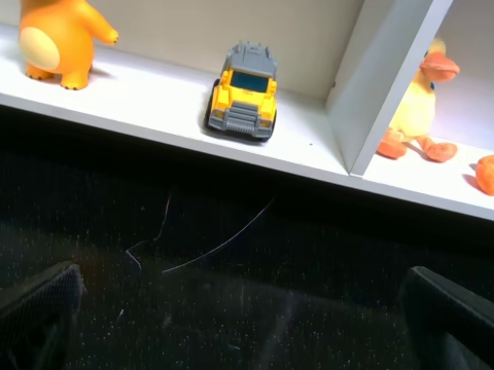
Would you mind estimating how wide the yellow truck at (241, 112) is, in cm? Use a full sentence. For the yellow truck at (241, 112), the width is 5.4 centimeters.
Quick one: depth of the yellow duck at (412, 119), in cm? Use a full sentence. From where the picture was taken, the yellow duck at (412, 119) is about 34.5 centimeters away.
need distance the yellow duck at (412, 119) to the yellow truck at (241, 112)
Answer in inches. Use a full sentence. Measured in 3D, the distance from the yellow duck at (412, 119) to the yellow truck at (241, 112) is 7.5 inches.
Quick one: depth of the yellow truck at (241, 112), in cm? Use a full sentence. The z-distance from the camera to the yellow truck at (241, 112) is 28.5 centimeters.
